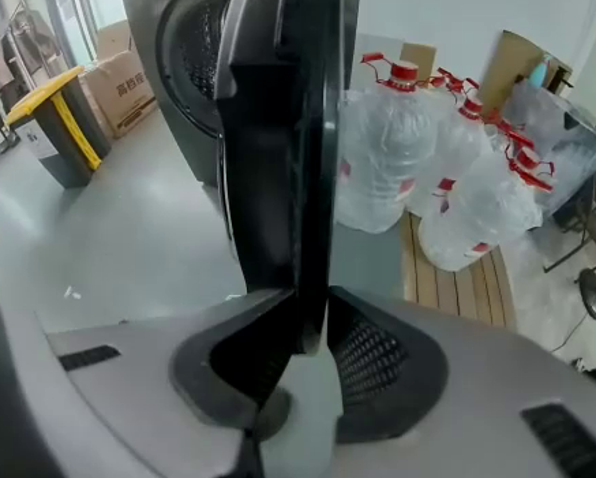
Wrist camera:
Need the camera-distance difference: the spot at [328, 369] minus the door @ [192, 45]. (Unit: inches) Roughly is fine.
9 in.
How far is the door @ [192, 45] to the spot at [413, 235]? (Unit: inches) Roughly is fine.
41 in.
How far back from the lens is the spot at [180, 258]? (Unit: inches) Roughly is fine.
28 in.
